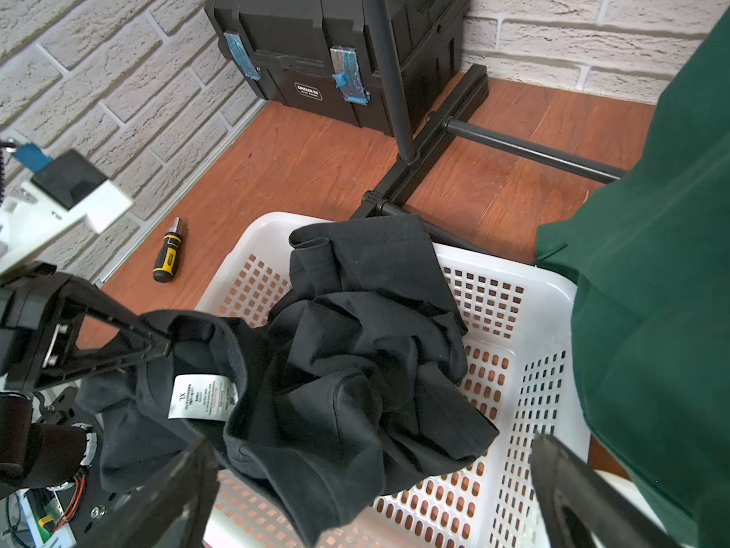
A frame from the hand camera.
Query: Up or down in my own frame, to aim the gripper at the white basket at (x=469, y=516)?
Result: down
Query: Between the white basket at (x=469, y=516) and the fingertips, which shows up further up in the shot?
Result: the fingertips
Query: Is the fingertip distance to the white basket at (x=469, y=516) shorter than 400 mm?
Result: yes
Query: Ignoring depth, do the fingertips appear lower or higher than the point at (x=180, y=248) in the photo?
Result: lower
